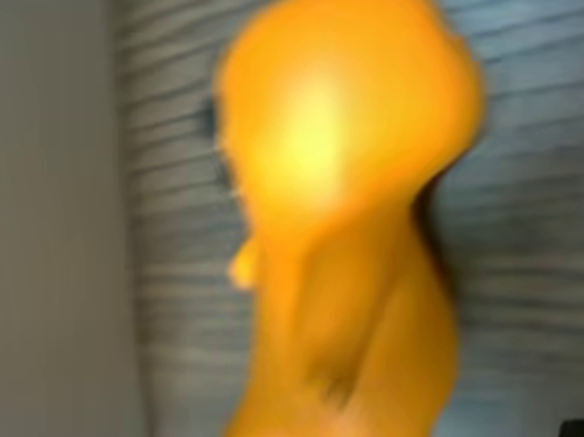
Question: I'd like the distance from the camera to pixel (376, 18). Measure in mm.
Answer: 140

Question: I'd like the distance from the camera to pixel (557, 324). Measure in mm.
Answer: 189

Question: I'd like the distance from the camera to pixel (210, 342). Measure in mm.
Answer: 227

